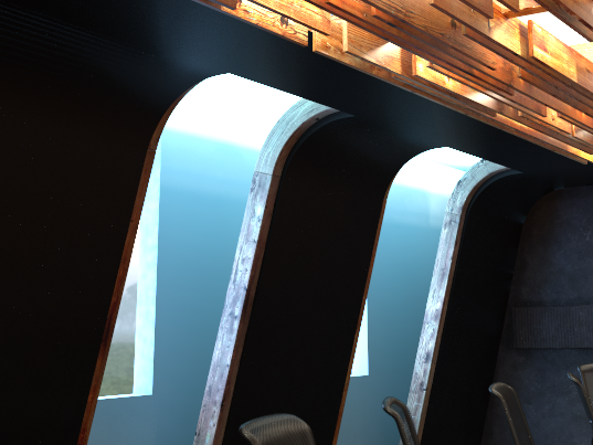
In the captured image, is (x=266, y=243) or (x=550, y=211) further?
(x=550, y=211)

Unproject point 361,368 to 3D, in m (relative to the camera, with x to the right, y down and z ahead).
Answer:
(0.70, 1.52, 10.61)

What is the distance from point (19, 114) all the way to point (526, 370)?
7.53 m

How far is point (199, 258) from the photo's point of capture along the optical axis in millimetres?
8377

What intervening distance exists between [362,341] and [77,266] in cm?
524

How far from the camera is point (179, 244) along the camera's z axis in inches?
322

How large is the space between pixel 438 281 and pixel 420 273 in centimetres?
164

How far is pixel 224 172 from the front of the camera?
8.72 m

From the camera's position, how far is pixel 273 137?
731cm

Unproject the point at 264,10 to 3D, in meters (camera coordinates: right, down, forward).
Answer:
(-0.16, -1.01, 4.54)

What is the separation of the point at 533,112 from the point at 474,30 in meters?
1.93

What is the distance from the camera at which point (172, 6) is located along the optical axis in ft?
15.1

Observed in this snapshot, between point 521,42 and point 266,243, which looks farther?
point 266,243

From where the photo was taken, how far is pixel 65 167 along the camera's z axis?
565 cm

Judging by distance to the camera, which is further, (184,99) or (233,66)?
(184,99)

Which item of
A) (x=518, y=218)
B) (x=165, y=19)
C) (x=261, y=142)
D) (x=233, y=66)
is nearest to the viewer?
(x=165, y=19)

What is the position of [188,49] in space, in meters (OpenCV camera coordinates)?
(-0.60, -0.96, 5.31)

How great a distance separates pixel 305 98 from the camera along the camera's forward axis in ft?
21.3

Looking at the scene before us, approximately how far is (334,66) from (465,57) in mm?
891

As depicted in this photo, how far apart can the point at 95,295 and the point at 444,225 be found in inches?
192

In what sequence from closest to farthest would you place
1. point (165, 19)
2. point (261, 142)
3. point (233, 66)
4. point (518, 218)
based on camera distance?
point (165, 19), point (233, 66), point (261, 142), point (518, 218)

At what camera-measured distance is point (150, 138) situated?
20.1 ft

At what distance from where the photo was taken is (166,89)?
5908mm
